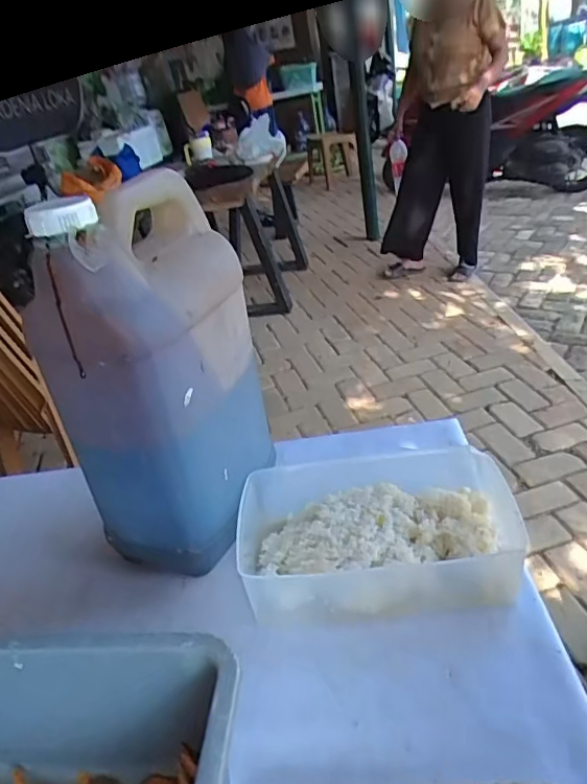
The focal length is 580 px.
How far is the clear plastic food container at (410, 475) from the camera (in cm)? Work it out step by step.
Opposite edges: (235, 556), (525, 524)
Physical size ≈ 25.4 cm
Size in pixels = √((525 − 235)² + (556 − 524)²) = 292 px
Depth = focal length × physical size ÷ size in pixels = 580 × 25.4 ÷ 292 = 50.5 cm
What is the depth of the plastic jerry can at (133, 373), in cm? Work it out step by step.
Opposite edges: (64, 208), (213, 568)
Physical size ≈ 33.2 cm
Size in pixels = √((213 − 64)² + (568 − 208)²) = 390 px
Depth = focal length × physical size ÷ size in pixels = 580 × 33.2 ÷ 390 = 49.4 cm
